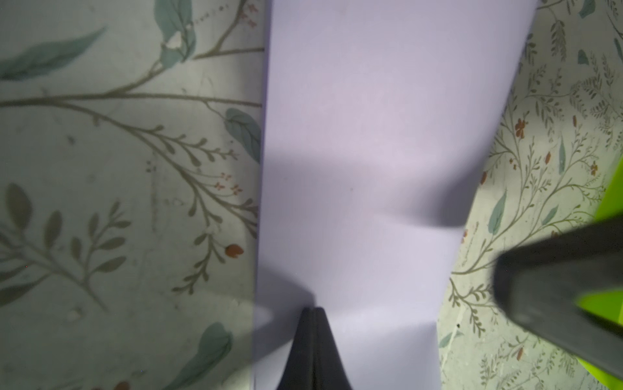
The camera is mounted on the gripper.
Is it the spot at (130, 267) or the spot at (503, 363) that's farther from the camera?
It's the spot at (503, 363).

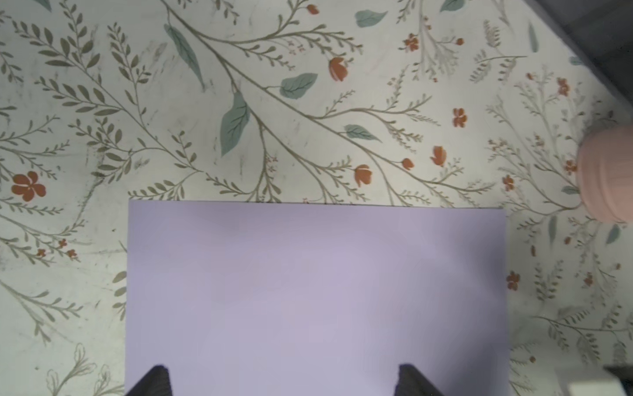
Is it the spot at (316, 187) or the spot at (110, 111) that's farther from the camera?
It's the spot at (316, 187).

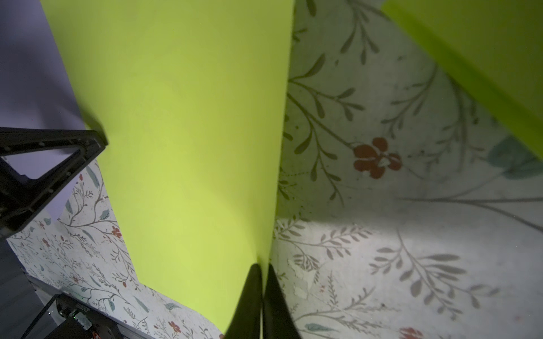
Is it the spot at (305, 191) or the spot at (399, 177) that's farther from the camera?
It's the spot at (305, 191).

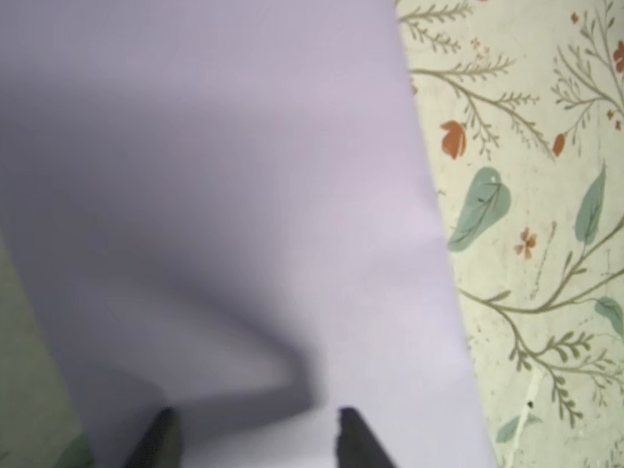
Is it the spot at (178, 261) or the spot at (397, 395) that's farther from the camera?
It's the spot at (397, 395).

